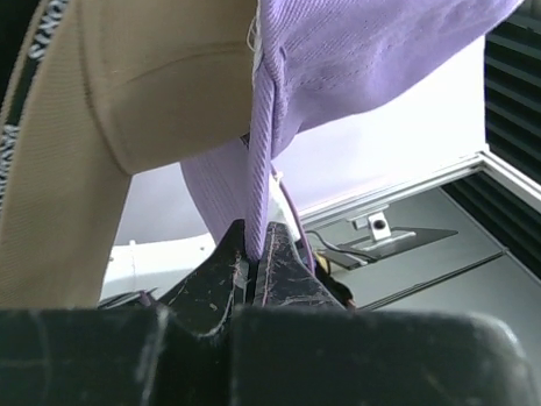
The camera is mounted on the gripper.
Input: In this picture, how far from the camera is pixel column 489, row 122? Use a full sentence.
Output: The camera is separated from pixel column 489, row 122 by 3240 mm.
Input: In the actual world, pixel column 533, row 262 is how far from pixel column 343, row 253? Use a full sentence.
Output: Between pixel column 533, row 262 and pixel column 343, row 253, the distance is 2972 mm.
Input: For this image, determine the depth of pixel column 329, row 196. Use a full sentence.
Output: The camera's distance to pixel column 329, row 196 comes out to 1002 mm.
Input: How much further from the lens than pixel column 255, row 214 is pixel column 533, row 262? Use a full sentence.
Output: Relative to pixel column 255, row 214, pixel column 533, row 262 is further back by 3210 mm.
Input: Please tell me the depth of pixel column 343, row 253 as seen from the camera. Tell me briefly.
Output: Pixel column 343, row 253 is at a depth of 970 mm.
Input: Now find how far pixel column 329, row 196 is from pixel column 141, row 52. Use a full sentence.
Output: A string stretched from pixel column 141, row 52 to pixel column 329, row 196 would measure 905 mm.
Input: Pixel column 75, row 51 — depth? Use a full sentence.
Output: The z-distance from the camera to pixel column 75, row 51 is 103 mm.
